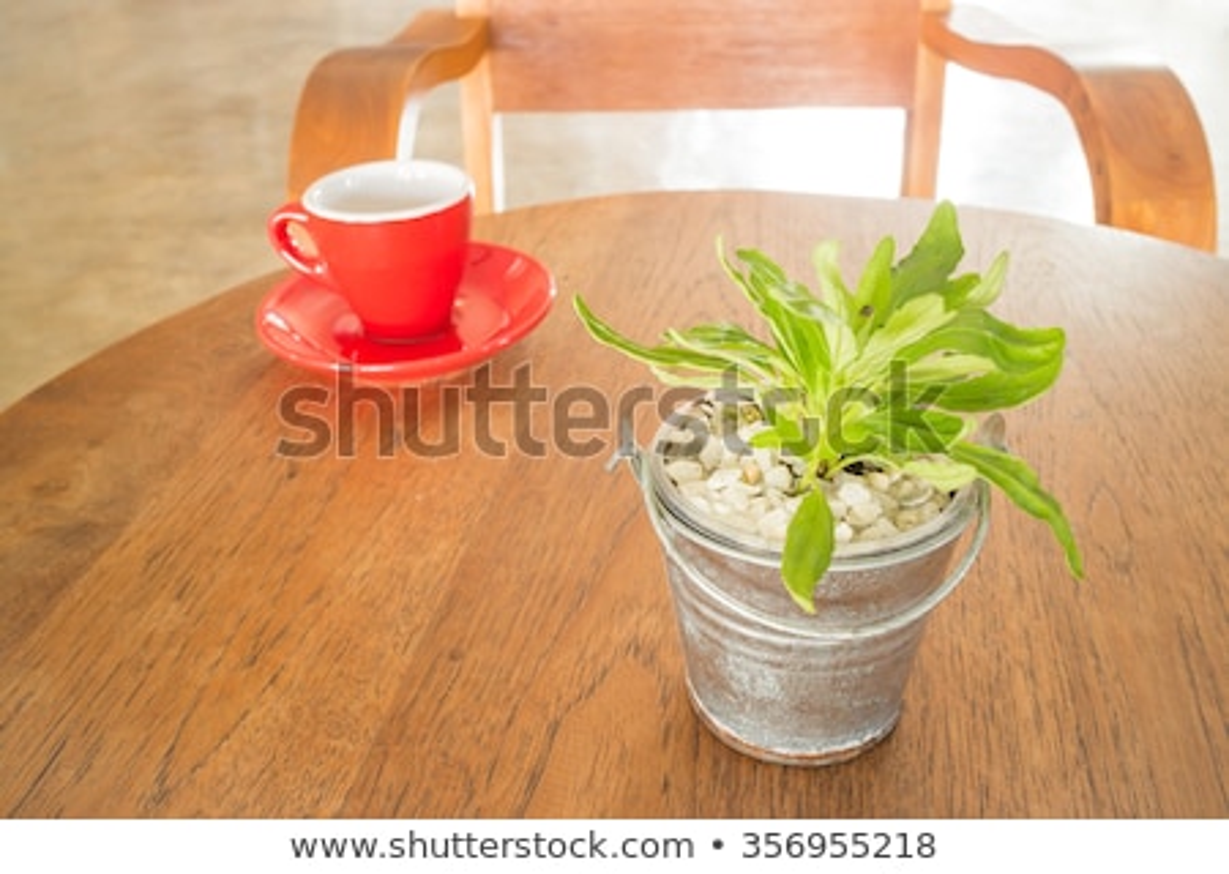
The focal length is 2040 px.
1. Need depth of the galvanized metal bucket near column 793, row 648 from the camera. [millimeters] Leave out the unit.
715
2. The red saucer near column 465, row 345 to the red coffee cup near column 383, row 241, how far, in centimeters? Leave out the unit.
6.9
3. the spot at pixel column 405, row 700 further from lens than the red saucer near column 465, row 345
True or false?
false
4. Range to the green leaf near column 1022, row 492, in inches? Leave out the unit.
26.3
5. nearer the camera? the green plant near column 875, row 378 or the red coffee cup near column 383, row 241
green plant
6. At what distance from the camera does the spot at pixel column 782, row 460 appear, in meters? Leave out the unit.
0.720
